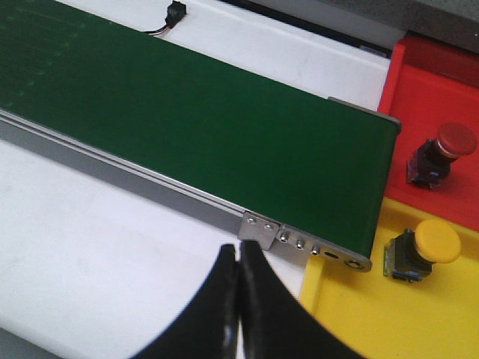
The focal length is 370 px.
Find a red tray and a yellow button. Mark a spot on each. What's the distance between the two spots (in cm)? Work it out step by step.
Red tray: at (431, 87), depth ~ 49.7 cm
Yellow button: at (438, 242), depth ~ 31.0 cm
Difference across the image ~ 19.4 cm
Depth difference = 49.7 - 31.0 = 18.7 cm
Total distance = sqrt(difference across the image**2 + depth difference**2) = sqrt(19.4**2 + 18.7**2) = 26.9 cm
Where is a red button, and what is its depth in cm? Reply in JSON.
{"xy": [456, 138], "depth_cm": 36.2}
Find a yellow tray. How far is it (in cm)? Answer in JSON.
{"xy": [385, 317], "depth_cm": 34.9}
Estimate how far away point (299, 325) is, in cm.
7.1
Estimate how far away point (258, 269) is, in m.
0.095
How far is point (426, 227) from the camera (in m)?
0.316
